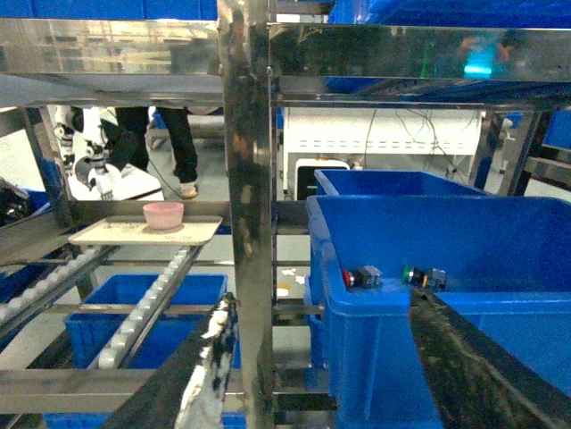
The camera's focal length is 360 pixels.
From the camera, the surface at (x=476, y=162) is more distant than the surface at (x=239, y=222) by 0.773 m.
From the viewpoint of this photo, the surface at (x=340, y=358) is 0.379 m away.
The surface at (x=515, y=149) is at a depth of 1.058 m.
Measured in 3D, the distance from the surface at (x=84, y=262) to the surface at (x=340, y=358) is 0.711 m.
